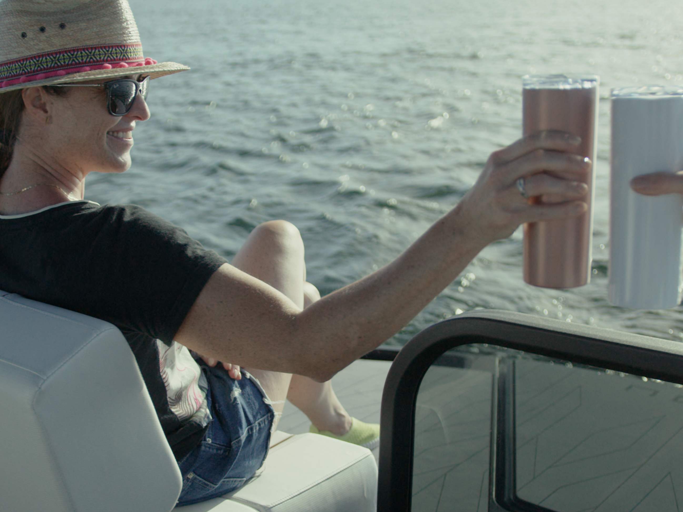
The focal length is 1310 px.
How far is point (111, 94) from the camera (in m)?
1.828
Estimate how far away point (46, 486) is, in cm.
161.3
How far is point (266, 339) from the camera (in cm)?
162.5
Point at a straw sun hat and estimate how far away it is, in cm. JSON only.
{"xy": [65, 39], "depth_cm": 182.6}
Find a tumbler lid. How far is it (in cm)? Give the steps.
Pixel: (559, 81)
Endpoints: (522, 81), (599, 81)
Apparent span = 599 - 522 = 77 px
True span ~ 8.1 cm
Depth = focal length * true span / apparent span = 1310 * 8.1 / 77 = 137.8 cm
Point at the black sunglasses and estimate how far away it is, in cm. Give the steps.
Pixel: (119, 93)
Endpoints: (57, 85), (145, 94)
Apparent span = sqrt((145 - 57)**2 + (94 - 85)**2) = 88 px
True span ~ 12.3 cm
Depth = focal length * true span / apparent span = 1310 * 12.3 / 88 = 183.1 cm
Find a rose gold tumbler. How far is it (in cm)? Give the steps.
Pixel: (571, 233)
Endpoints: (559, 287), (563, 76)
Apparent span = sqrt((563 - 559)**2 + (287 - 76)**2) = 211 px
True span ~ 21.9 cm
Depth = focal length * true span / apparent span = 1310 * 21.9 / 211 = 136.0 cm
